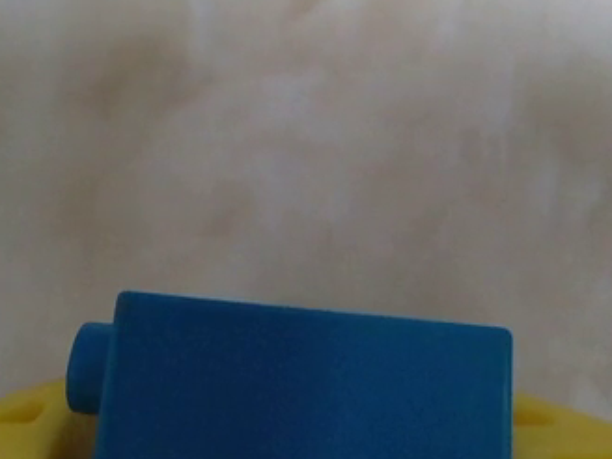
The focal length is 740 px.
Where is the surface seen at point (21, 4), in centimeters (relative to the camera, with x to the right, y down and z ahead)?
(-6.2, -4.9, 15.2)

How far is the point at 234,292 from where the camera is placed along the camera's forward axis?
0.138 m

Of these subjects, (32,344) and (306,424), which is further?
(32,344)

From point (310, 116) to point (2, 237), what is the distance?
0.065 metres

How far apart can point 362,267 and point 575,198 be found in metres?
0.041

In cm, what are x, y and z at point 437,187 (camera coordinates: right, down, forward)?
(2.5, -0.8, 13.9)

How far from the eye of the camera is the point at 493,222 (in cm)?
13.7

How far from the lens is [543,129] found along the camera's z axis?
0.460 feet

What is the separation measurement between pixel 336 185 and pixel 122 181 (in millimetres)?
42

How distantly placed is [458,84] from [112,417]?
0.097 m

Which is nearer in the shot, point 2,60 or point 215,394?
point 215,394

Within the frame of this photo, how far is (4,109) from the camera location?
14.8 centimetres

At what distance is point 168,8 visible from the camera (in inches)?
5.89

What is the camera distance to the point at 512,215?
13.8 centimetres

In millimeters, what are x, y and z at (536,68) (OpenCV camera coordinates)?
(45, -31, 143)

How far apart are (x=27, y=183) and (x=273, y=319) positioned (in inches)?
3.52

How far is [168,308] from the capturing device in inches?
2.93

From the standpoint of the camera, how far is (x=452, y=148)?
14.1 cm

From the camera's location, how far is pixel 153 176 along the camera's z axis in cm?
14.3
